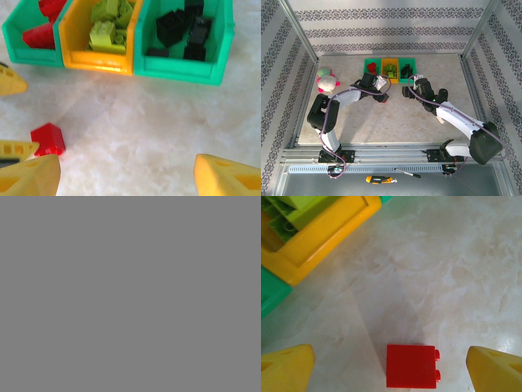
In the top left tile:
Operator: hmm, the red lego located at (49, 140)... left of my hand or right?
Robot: left
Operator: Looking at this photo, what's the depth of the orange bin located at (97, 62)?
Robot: 299 millimetres
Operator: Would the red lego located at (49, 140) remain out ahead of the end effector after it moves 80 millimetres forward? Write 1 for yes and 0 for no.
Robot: 1
